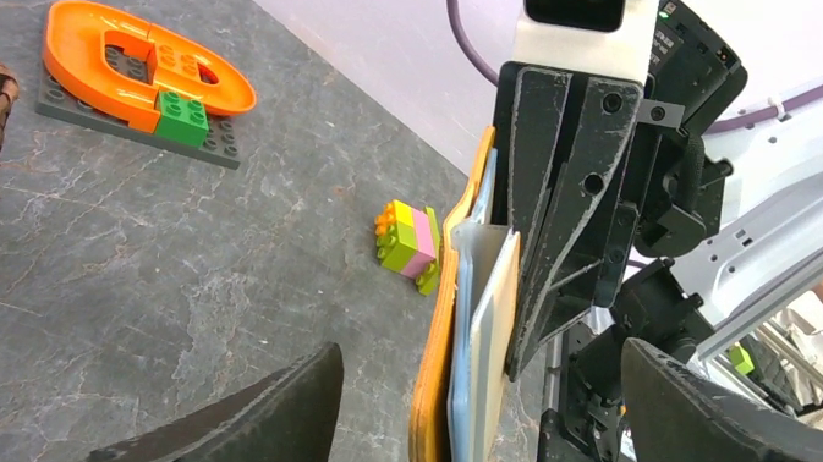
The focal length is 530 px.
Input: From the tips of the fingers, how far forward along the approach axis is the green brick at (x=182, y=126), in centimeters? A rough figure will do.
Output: About 25 cm
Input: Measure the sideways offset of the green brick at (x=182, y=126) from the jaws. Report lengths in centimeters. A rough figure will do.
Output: 22 cm left
